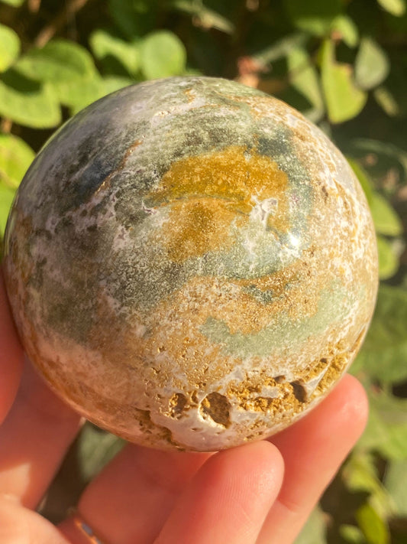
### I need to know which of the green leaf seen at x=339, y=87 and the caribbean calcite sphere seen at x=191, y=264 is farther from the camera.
The green leaf.

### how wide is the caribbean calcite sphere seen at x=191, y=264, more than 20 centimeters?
No.

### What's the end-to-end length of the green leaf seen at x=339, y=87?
2.4 centimeters.

